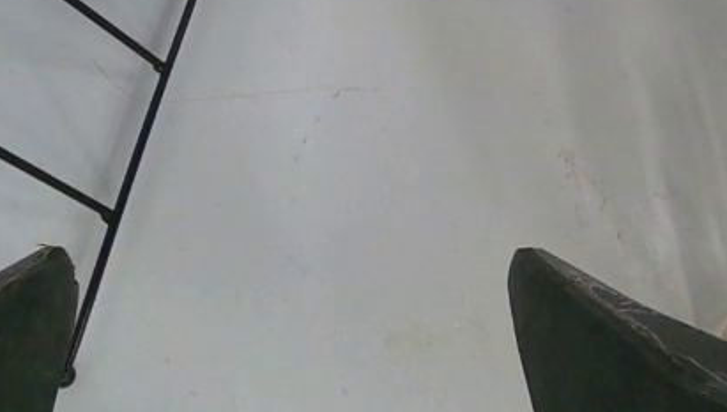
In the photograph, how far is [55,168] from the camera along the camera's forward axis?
1.268 feet

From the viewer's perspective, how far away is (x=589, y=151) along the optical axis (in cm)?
45.1

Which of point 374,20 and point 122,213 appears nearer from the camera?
point 122,213

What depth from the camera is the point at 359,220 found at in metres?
0.410

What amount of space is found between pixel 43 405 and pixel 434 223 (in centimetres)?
30.3

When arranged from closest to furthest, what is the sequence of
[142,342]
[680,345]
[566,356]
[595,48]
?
[680,345] → [566,356] → [142,342] → [595,48]

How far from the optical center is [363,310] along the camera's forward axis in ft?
1.293

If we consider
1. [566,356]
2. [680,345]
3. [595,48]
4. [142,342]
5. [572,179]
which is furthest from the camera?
[595,48]

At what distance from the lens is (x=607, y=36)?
48.2 cm

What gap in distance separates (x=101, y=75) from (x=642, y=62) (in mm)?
324

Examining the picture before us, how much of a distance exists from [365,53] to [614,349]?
1.179 feet

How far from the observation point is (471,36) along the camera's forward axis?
1.519ft

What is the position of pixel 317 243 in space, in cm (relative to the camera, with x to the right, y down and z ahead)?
(-2.5, 1.9, 40.1)

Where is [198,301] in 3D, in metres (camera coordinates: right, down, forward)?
(-0.083, 0.048, 0.379)

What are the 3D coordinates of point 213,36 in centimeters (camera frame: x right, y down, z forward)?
(-8.7, -9.8, 43.0)

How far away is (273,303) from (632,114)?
0.798 ft

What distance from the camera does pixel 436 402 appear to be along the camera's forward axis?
38.6 centimetres

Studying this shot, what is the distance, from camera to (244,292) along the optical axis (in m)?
0.385

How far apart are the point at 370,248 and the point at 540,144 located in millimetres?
121

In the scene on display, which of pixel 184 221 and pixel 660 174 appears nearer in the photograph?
pixel 184 221

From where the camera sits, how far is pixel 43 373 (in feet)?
0.425

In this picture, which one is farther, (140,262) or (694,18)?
(694,18)

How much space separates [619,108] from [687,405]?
0.405 metres
